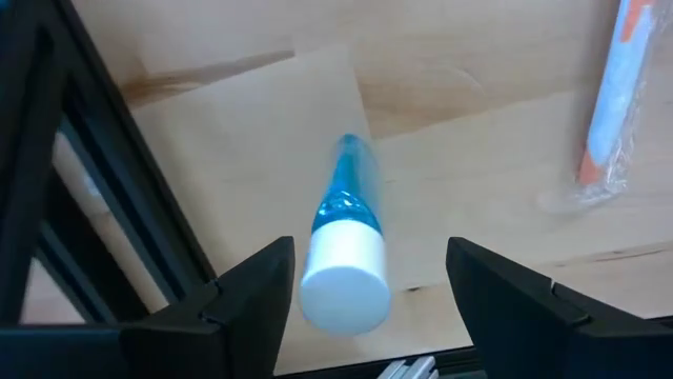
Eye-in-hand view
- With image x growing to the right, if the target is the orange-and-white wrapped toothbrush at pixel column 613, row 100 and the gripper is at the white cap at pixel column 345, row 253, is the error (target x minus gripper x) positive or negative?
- Positive
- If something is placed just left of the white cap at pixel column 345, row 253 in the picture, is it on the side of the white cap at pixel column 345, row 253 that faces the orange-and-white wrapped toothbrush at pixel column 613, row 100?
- No
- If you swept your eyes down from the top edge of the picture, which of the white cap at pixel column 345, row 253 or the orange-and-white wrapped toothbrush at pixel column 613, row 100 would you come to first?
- The orange-and-white wrapped toothbrush
